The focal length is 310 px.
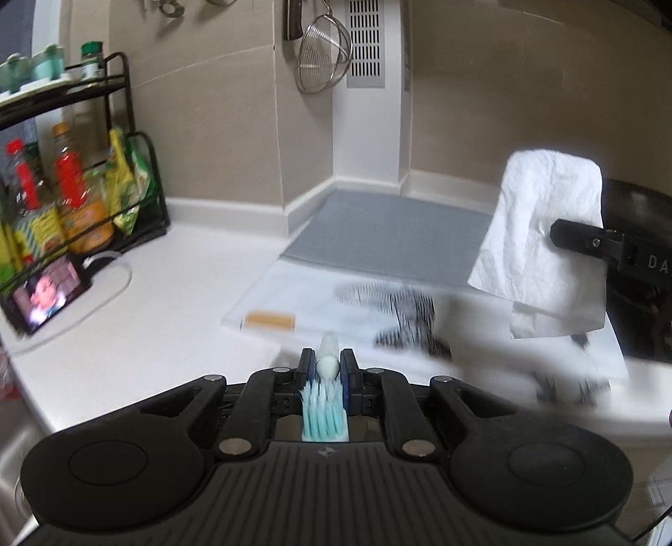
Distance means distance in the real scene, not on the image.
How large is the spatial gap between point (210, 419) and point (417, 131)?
78.6 centimetres

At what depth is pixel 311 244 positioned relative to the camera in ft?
1.648

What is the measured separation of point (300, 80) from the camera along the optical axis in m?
0.454

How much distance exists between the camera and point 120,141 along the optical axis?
1.504ft

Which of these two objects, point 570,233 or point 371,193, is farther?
point 371,193

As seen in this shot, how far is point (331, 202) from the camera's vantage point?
62.4 centimetres

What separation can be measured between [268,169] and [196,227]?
8.87 inches

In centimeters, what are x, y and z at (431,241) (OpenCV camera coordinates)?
(16.6, -6.4, 50.9)

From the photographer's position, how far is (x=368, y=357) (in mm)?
305

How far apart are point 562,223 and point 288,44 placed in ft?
1.522

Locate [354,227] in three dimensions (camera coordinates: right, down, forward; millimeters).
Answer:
(39, -93, 552)

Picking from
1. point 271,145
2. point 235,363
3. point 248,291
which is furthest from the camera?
point 271,145

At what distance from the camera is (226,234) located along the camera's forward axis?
1.868 ft

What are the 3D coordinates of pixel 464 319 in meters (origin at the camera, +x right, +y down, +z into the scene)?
(0.156, 0.047, 0.347)

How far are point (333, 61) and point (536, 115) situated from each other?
49.4 centimetres

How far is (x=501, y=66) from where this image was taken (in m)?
0.530

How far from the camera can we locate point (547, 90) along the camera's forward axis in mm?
510

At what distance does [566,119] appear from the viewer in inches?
20.65

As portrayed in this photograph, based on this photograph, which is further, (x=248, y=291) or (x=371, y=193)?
(x=371, y=193)

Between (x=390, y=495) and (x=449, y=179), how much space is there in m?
0.791

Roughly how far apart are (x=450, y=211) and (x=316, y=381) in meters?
0.579

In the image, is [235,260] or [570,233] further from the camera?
[235,260]

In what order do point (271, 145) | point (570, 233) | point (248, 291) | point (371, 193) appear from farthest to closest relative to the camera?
point (371, 193) > point (271, 145) > point (248, 291) > point (570, 233)
